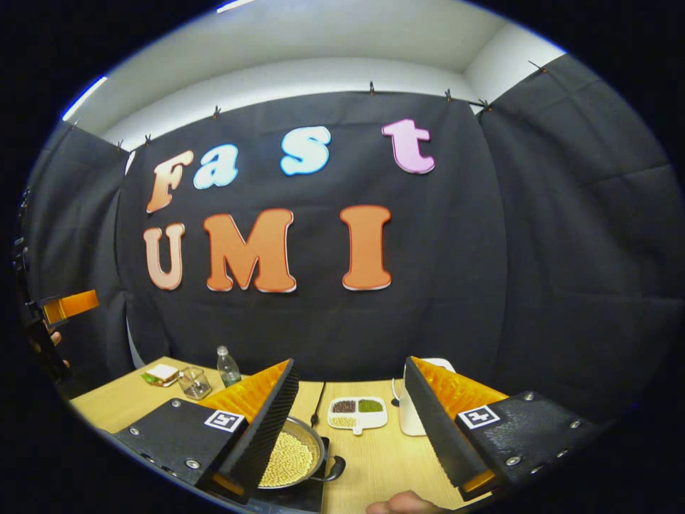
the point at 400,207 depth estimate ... 66.0 cm
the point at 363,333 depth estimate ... 68.1 cm
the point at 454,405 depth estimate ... 7.9 cm
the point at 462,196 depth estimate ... 65.4 cm
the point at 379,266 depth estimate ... 66.1 cm
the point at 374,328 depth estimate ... 67.8 cm
